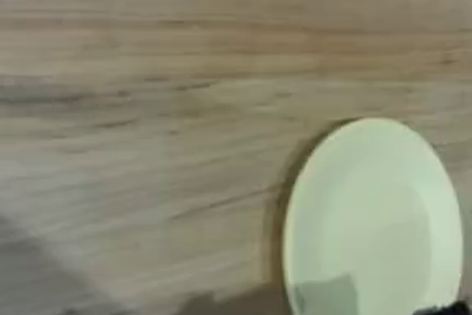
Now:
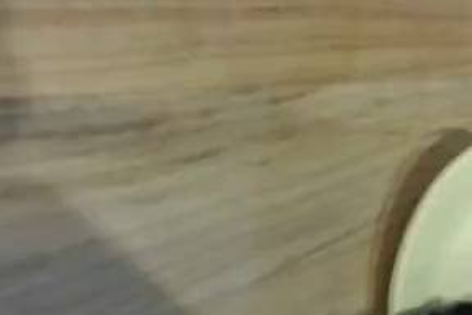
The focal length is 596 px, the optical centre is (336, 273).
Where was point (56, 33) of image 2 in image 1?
[6, 34]
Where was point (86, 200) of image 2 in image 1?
[26, 147]
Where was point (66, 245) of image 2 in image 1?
[11, 176]
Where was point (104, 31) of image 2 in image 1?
[41, 34]
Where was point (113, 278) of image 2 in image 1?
[47, 203]
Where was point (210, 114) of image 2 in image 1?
[126, 94]
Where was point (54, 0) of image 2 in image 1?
[5, 13]
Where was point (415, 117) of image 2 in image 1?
[317, 108]
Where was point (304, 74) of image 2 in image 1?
[208, 70]
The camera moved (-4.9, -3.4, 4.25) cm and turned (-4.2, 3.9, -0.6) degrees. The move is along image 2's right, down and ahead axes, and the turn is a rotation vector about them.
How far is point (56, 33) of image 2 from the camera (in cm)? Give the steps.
Same point in image 1: (6, 34)
Lens distortion: small
Corrected for the turn = (6, 34) rotated by (4.2, -3.9, 0.6) degrees = (-59, -34)
Shift in x = -59 - 56 = -115 px
Pixels from centre = -59 - 336 = -395 px
Depth = (focal length * move right - pixels from centre * move ahead) / shift = (596 * (-4.9) - (-395) * 4.25) / (-115) = (-2920.4 - (-1678.75)) / (-115) = -1241.65 / (-115) = 10.8 cm
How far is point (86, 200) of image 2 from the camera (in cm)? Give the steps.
Same point in image 1: (26, 147)
Lens distortion: small
Corrected for the turn = (26, 147) rotated by (4.2, -3.9, 0.6) degrees = (-33, 91)
Shift in x = -33 - 86 = -119 px
Pixels from centre = -33 - 336 = -369 px
Depth = (focal length * move right - pixels from centre * move ahead) / shift = (596 * (-4.9) - (-369) * 4.25) / (-119) = (-2920.4 - (-1568.25)) / (-119) = -1352.15 / (-119) = 11.4 cm
